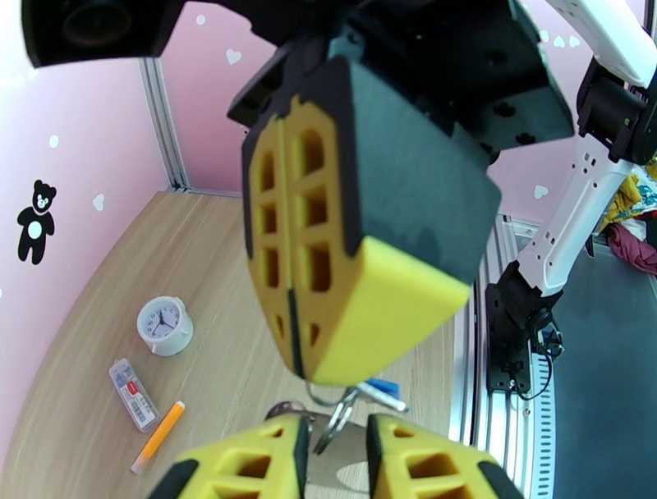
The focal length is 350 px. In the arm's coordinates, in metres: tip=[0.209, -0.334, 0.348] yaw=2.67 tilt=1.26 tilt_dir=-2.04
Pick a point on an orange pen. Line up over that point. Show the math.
Orange pen: at (176, 411)
Going straight down, the gripper lands at: (345, 425)
Error right in the picture ≈ -0.224 m
Error up in the picture ≈ 0.100 m
Picture right, in the arm's axes = (cos(yaw), sin(yaw)) = (cos(2.67), sin(2.67)) = (-0.891, 0.454)
Picture up, in the arm's axes = (-sin(yaw), cos(yaw)) = (-0.454, -0.891)
Move = error right × picture right + error up × picture up = -0.224 × (-0.891, 0.454) + 0.100 × (-0.454, -0.891) = (0.154, -0.191) m
New position = tip + move = (0.209, -0.334) + (0.154, -0.191) = (0.363, -0.525) m
Length of the move = √(0.154² + (-0.191)²) = 0.245 m
Lined up already (within 0.02 m)? 0.245 ≥ 0.02, so no
